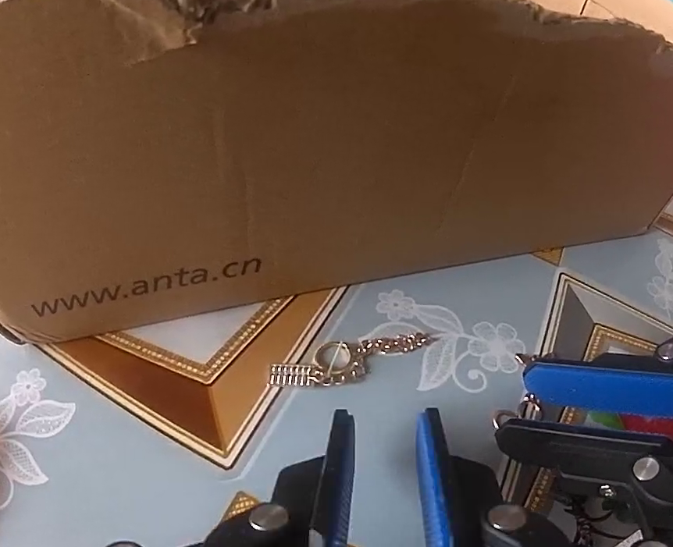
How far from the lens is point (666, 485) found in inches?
3.35

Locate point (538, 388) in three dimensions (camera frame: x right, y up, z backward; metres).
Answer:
(0.066, -0.037, -0.144)

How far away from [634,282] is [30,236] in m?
0.236

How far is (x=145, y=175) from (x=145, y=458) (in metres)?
0.079

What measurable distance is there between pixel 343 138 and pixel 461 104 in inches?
1.31

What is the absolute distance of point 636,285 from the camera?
7.57 inches

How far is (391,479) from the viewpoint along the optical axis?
0.422 feet

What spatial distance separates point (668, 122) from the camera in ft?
0.484

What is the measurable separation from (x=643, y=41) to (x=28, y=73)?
0.532ft

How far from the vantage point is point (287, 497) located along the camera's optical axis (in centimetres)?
8.6

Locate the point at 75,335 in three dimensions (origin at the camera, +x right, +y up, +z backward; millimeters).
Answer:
(-89, -19, -144)

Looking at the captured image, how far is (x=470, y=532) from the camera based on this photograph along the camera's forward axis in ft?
0.237

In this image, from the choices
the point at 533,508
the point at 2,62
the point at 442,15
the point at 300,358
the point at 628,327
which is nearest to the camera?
the point at 2,62

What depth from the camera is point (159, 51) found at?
85mm

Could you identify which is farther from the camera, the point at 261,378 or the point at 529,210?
the point at 529,210

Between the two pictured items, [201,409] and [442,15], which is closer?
[442,15]

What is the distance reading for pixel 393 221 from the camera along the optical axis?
152 millimetres

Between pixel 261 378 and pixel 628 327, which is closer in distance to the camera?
pixel 261 378

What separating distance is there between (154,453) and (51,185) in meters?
0.079

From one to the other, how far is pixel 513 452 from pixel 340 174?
9.5cm

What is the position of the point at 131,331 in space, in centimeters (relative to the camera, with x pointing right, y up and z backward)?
(-7.0, -1.8, -15.2)

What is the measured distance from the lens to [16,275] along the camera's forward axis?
116mm

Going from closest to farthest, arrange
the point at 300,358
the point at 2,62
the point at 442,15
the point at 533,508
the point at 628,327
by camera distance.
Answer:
1. the point at 2,62
2. the point at 442,15
3. the point at 533,508
4. the point at 300,358
5. the point at 628,327
